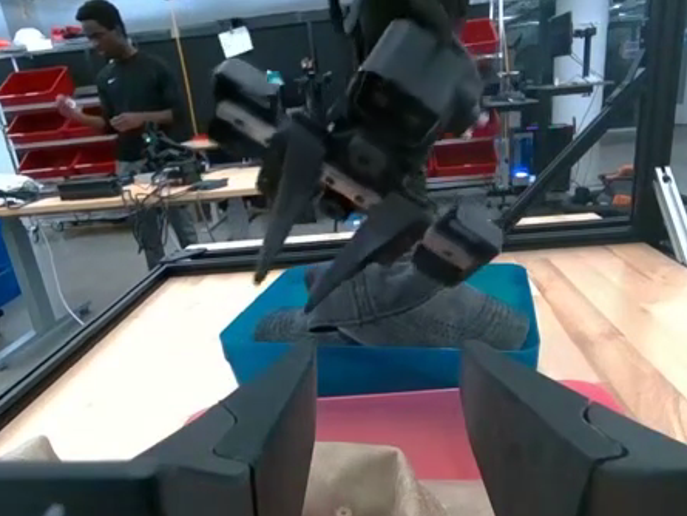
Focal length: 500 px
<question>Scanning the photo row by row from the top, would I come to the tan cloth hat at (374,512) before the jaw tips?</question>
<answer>nope</answer>
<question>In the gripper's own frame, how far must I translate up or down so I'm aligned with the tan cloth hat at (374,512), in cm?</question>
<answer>down: 14 centimetres</answer>
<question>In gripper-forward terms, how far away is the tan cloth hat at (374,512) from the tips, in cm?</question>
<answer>10 centimetres</answer>
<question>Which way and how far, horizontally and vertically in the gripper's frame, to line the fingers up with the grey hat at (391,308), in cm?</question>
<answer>right: 2 centimetres; down: 10 centimetres</answer>
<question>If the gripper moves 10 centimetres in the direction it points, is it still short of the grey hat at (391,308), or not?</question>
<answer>yep</answer>
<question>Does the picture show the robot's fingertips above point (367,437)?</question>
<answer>yep</answer>
